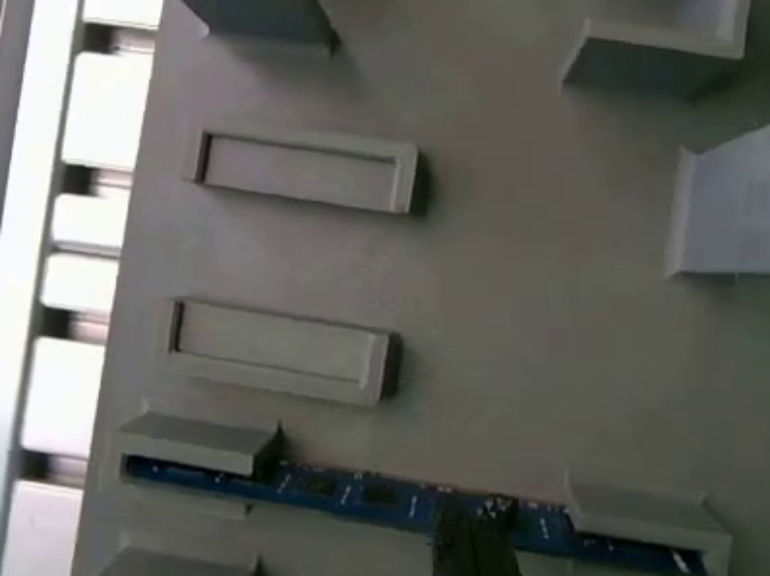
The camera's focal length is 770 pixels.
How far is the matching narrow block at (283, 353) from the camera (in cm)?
19.1
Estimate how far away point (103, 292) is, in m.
0.209
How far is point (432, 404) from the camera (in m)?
0.197
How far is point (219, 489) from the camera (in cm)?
17.4
